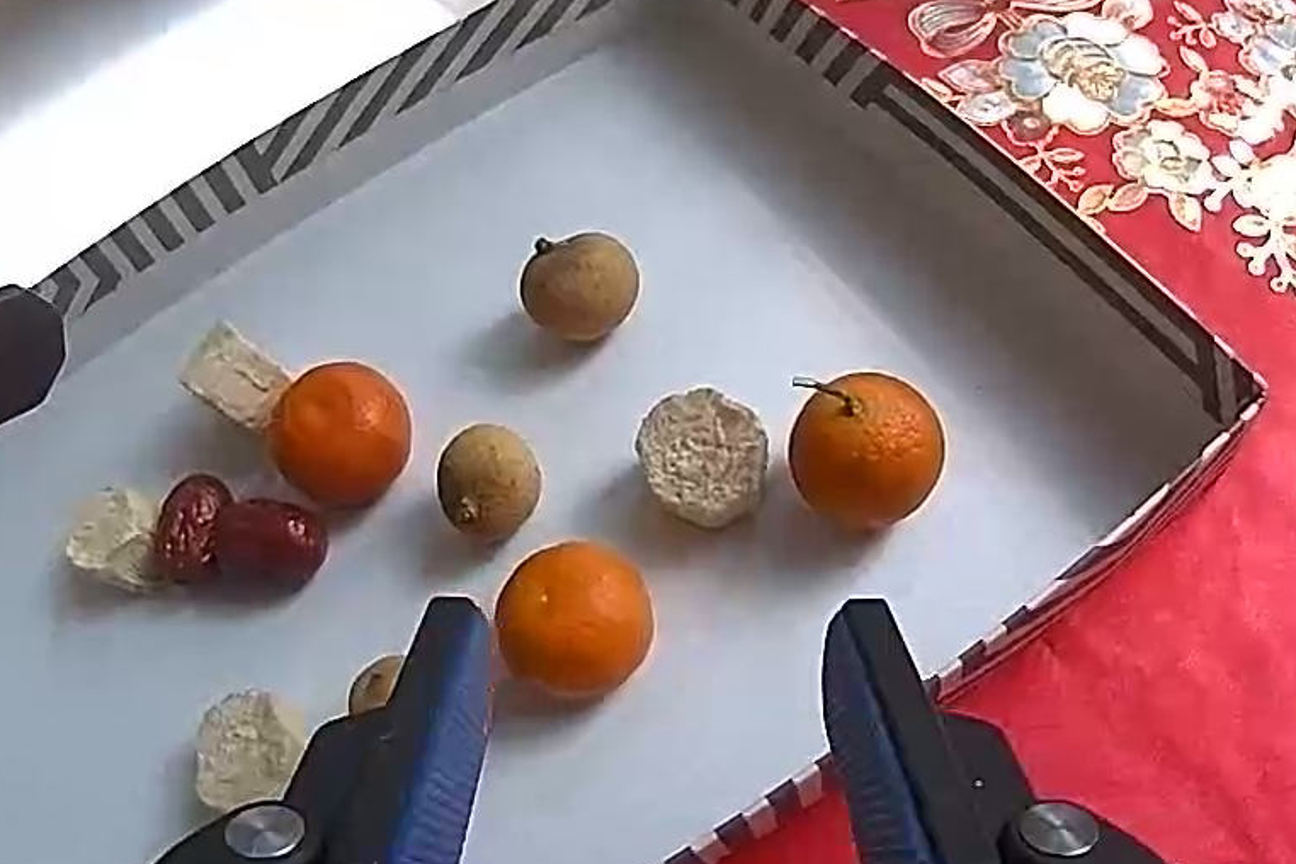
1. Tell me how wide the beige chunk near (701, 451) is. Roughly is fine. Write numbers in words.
three centimetres
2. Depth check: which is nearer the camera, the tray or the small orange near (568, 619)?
the small orange
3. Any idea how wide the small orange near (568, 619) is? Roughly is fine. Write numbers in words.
three centimetres
